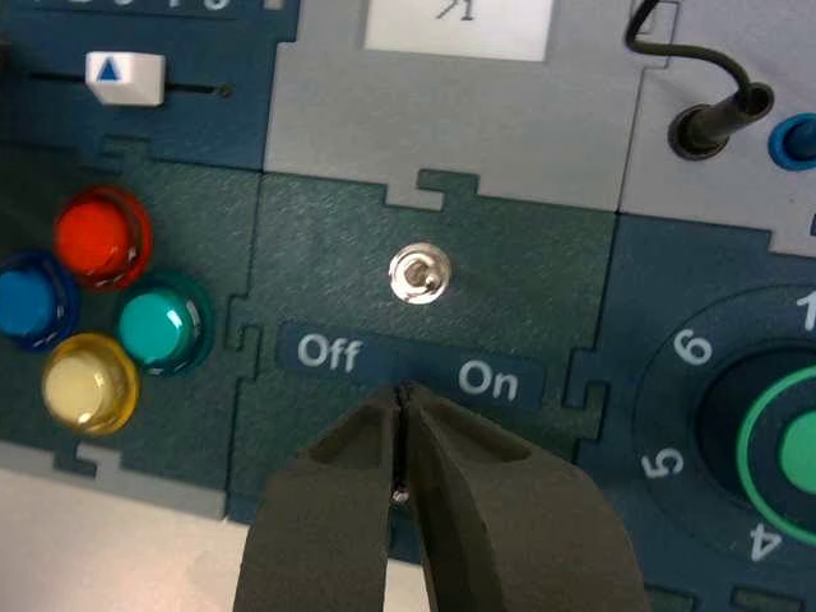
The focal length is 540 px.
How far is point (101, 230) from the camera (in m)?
0.161
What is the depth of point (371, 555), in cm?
6.9
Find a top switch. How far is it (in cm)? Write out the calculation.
Location: (421, 273)
Opposite edges: (396, 297), (441, 251)
Apparent size = √((441 - 396)² + (297 - 251)²) = 64 px
Physical size ≈ 1.8 cm
Distance = focal length · physical size / apparent size = 540 · 1.8 / 64 = 15.2 cm
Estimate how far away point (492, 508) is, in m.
0.075
